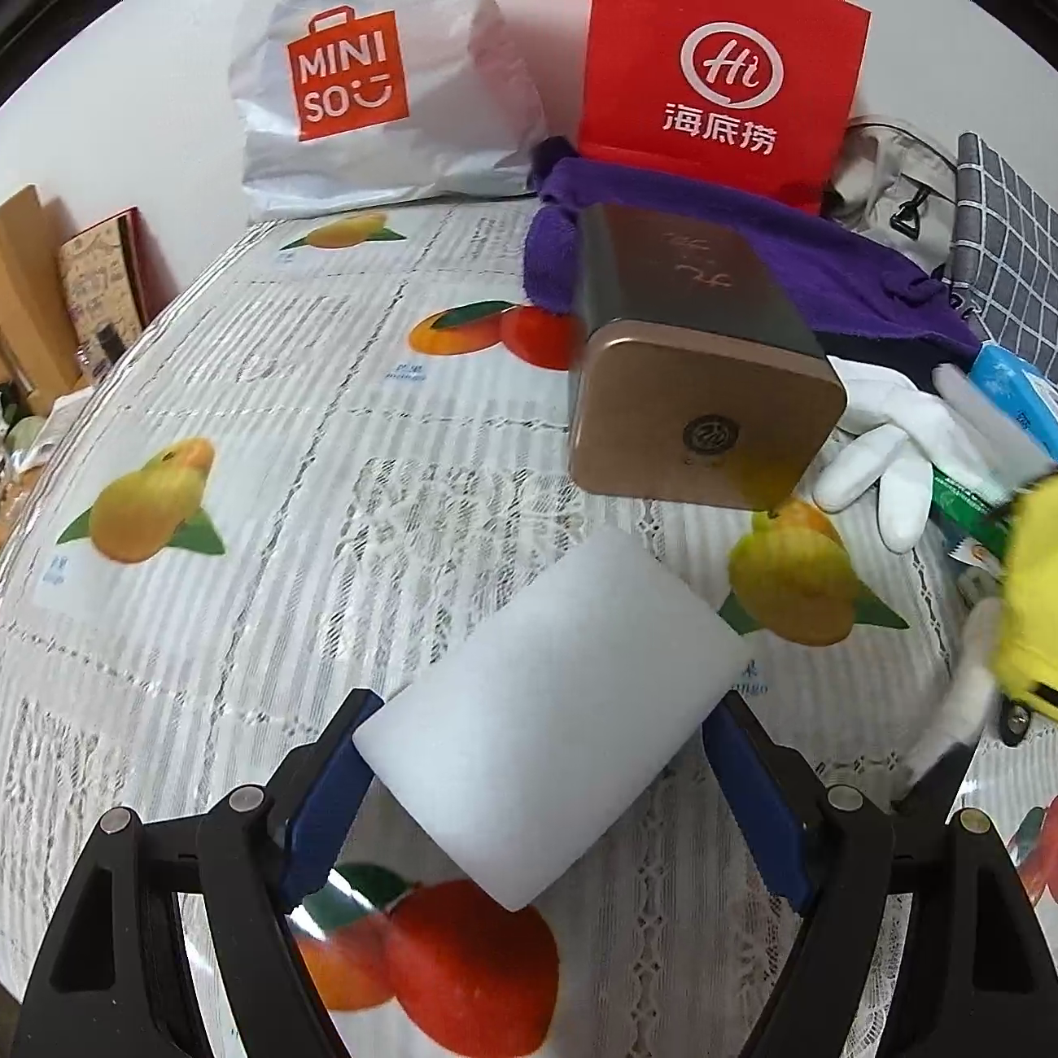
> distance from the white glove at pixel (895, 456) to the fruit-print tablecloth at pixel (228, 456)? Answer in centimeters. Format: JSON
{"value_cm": 27.4}
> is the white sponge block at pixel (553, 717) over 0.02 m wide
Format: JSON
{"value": true}
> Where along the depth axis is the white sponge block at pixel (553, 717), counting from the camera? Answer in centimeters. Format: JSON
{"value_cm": 9.4}
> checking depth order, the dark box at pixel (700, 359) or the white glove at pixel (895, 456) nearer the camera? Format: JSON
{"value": "dark box"}
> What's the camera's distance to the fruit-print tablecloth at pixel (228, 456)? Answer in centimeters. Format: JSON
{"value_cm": 16.4}
